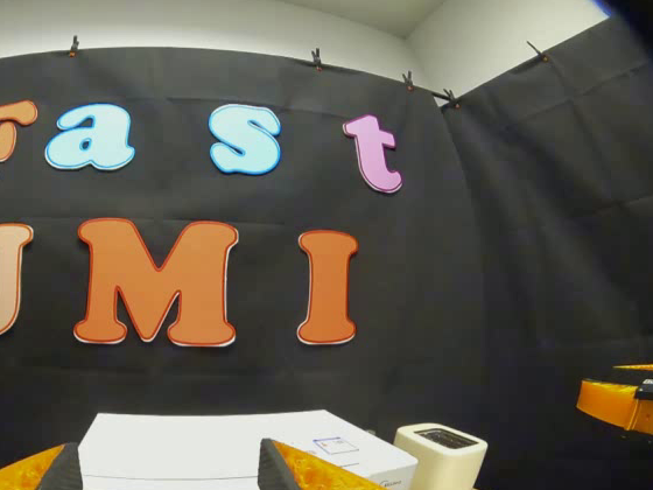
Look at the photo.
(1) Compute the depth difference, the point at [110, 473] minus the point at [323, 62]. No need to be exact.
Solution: -95 centimetres
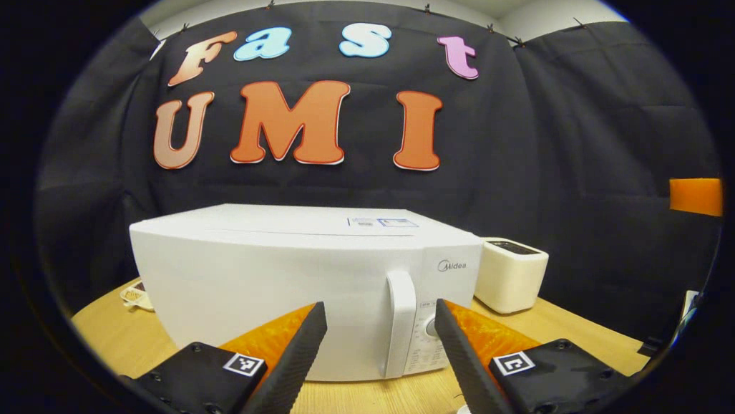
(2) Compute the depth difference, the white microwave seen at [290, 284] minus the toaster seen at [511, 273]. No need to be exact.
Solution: -20 centimetres
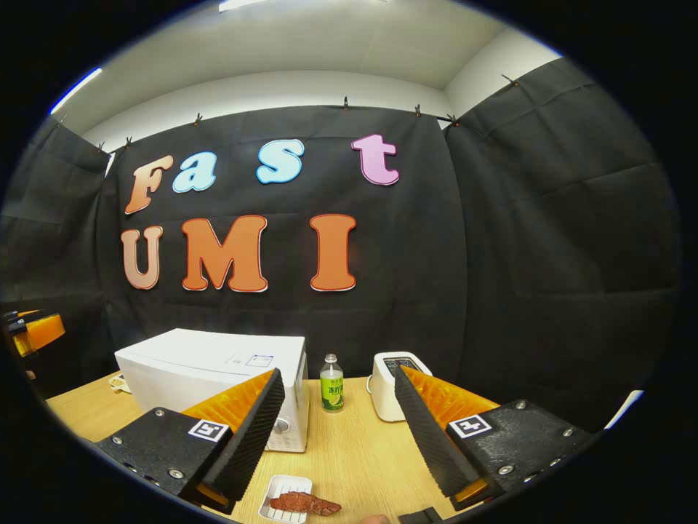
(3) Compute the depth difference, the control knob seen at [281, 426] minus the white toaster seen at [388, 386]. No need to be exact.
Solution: -14 centimetres
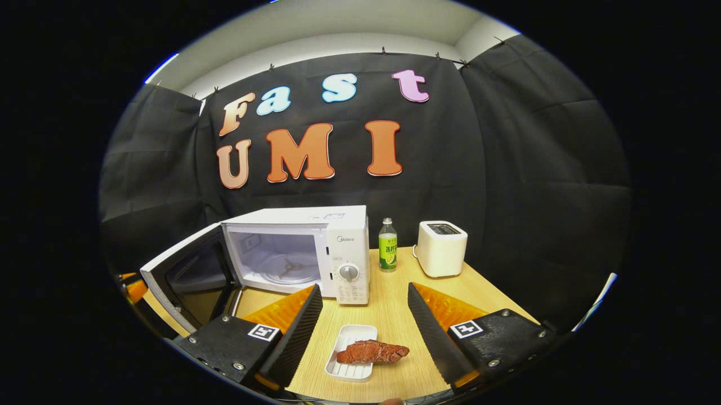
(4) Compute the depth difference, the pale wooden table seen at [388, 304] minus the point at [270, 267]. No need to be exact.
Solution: -12 centimetres
